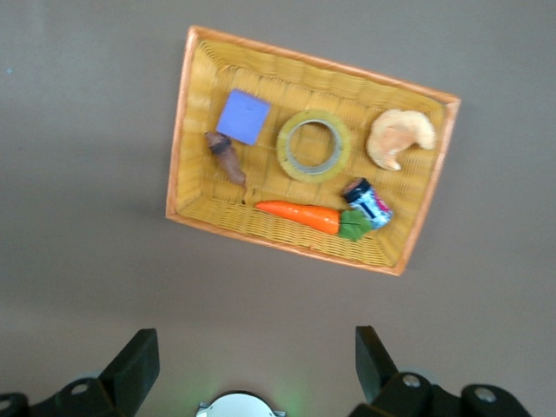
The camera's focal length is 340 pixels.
Seen from the wrist camera, if the yellow tape roll were carried over to a box held by the gripper, which way would the yellow tape roll move, left or right?
A) right B) left
-> B) left
Looking through the wrist camera, on which side of the gripper would you not find the yellow tape roll: right or left?
A) left B) right
-> A) left
